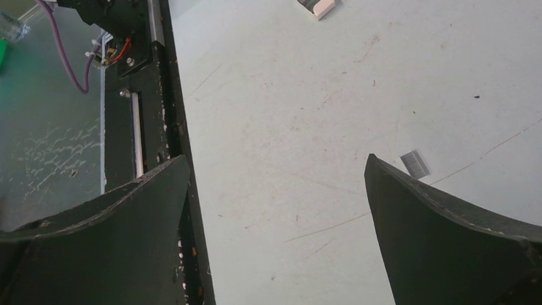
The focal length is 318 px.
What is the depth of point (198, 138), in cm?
42.2
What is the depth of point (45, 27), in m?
0.74
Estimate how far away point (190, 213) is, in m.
0.39
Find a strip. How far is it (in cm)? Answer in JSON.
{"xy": [414, 164], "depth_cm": 29.6}
